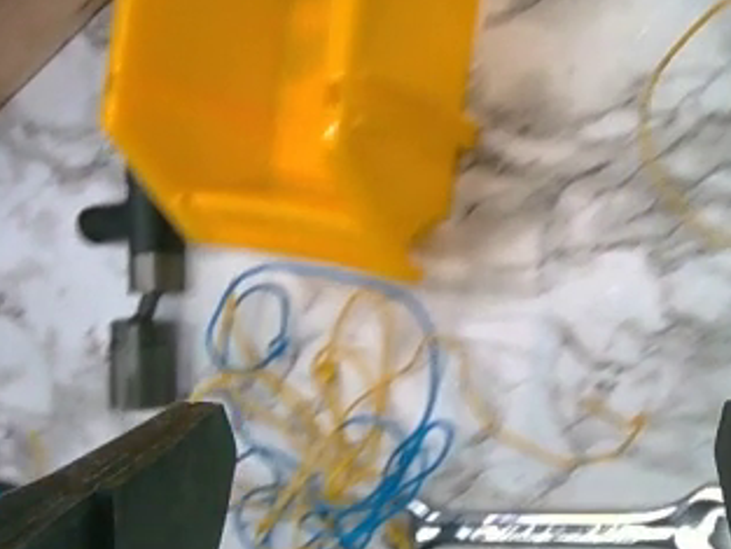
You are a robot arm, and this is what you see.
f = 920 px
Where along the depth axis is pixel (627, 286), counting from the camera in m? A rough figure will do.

~0.30 metres

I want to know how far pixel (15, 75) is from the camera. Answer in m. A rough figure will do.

~0.54 metres

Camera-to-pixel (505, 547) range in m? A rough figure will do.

~0.33 metres

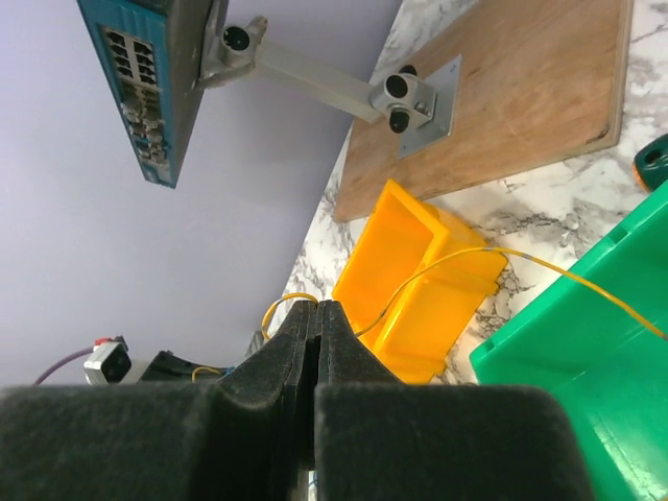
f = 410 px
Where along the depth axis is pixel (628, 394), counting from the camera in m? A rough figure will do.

~0.23 metres

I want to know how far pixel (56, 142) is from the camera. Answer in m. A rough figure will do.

~0.68 metres

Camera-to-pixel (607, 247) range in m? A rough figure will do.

~0.19 metres

